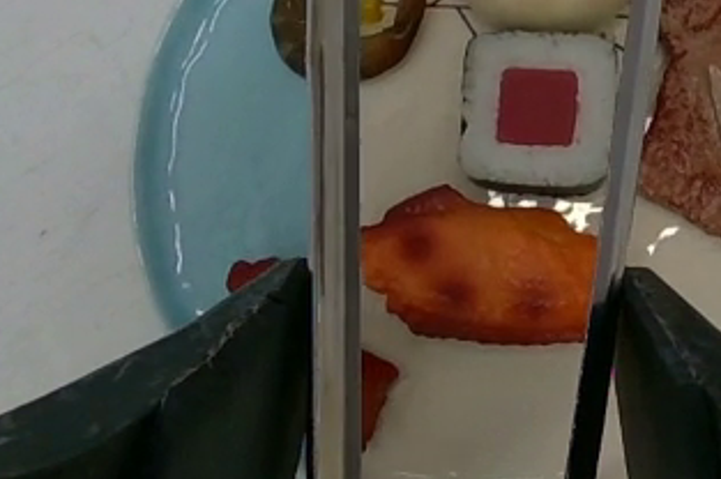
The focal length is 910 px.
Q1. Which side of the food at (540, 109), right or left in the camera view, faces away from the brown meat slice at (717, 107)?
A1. left

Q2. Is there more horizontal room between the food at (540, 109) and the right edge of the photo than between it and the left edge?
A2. no

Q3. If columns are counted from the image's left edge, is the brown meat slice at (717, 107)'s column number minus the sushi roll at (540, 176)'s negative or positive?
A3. positive

